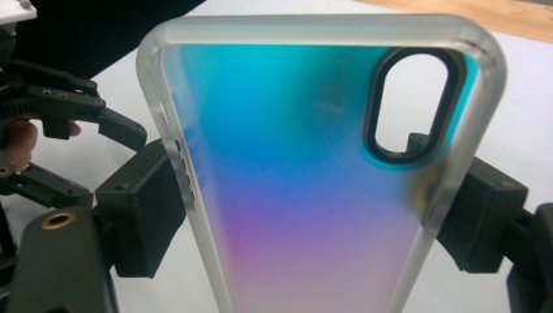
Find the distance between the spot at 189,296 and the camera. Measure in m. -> Its depth is about 0.218 m.
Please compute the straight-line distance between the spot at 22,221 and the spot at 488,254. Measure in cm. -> approx 40.3 cm
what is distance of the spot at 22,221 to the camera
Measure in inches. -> 11.9 in, roughly.
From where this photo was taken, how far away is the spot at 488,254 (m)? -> It's about 0.073 m away.
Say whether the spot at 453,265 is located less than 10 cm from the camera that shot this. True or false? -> false
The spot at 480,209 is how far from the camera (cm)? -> 7.0 cm, roughly.
